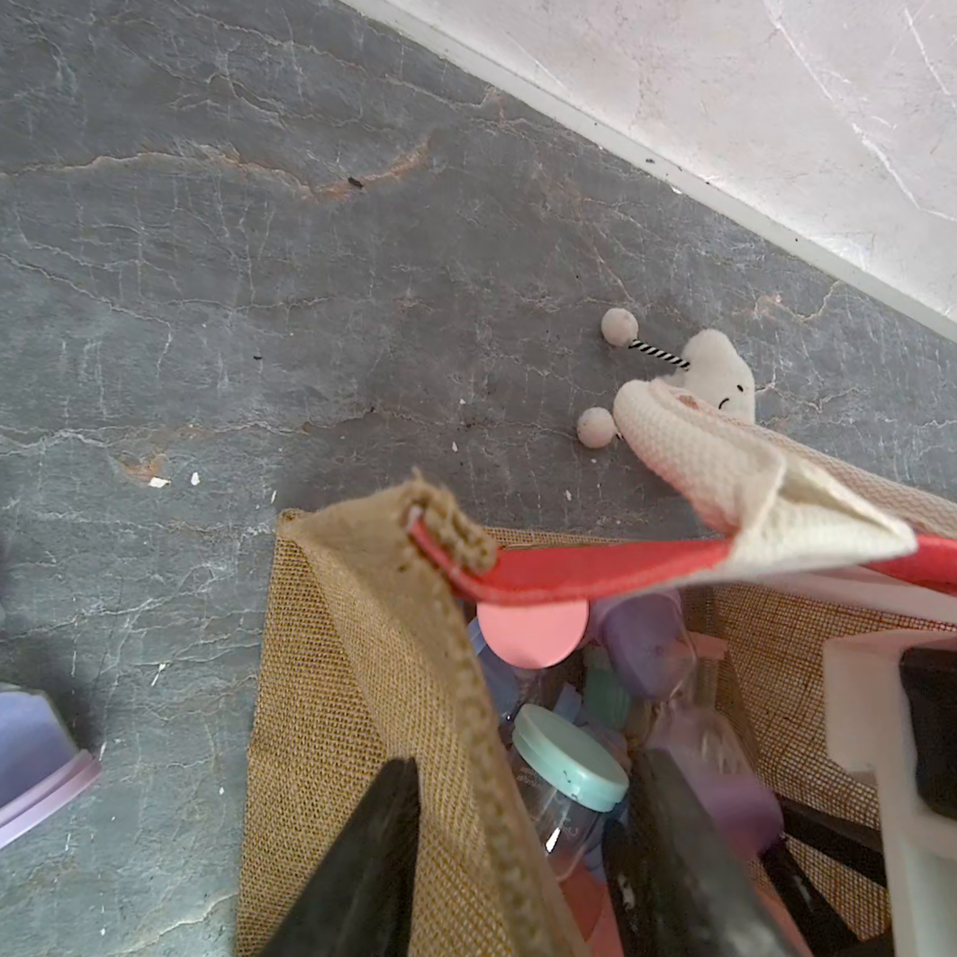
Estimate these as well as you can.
<question>which way to nudge the arm for the plush doll at pixel [715, 374], left or right
Tell me briefly.</question>
<answer>Easy: right.</answer>
<question>What forward distance along the approach axis separates the fingertips from the plush doll at pixel [715, 374], in centimetres? A rough figure will do. Tell me briefly.</question>
<answer>About 28 cm.</answer>
